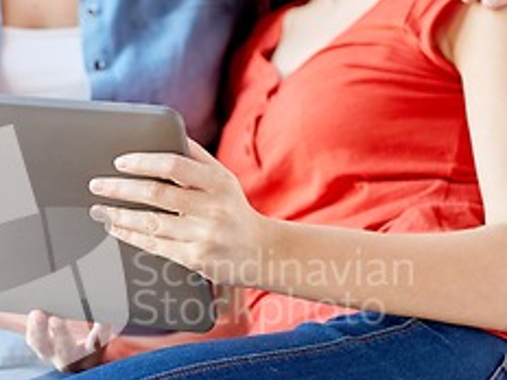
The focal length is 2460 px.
sensor-to-red sleeveless top at column 361, row 136 distance	7 ft.
sensor-to-tablet computer at column 29, row 208 distance	6 ft.
the red sleeveless top at column 361, row 136 ↔ the tablet computer at column 29, row 208 distance	1 ft.
point column 503, row 143 camera range	6 ft.
Euclidean point column 503, row 143–point column 256, row 57	1 ft.
